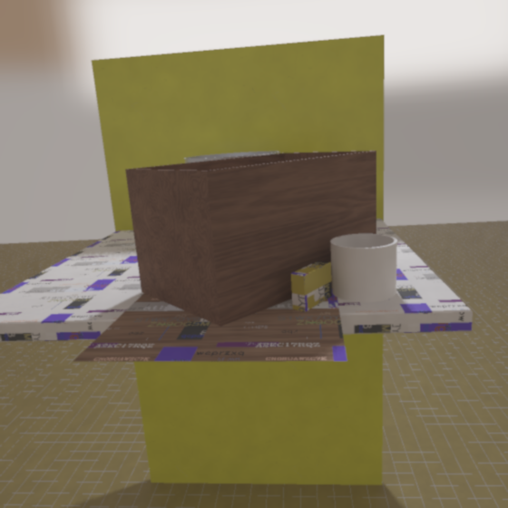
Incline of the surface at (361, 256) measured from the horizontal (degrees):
90
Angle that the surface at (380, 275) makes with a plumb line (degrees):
1
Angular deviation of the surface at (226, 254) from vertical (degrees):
0
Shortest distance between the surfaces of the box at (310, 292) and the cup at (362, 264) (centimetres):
0.5
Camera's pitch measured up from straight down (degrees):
76
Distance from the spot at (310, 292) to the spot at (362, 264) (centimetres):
7.9
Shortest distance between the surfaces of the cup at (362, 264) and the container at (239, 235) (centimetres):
1.4
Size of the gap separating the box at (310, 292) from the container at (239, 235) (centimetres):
1.8
